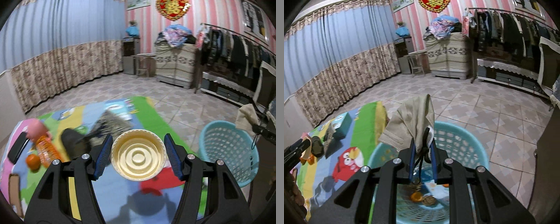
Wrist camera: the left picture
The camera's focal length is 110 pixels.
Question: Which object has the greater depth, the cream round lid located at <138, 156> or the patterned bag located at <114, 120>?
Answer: patterned bag

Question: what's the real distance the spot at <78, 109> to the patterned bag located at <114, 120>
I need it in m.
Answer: 0.24

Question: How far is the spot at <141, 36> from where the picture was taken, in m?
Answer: 2.33

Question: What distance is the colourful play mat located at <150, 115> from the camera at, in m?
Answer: 0.37

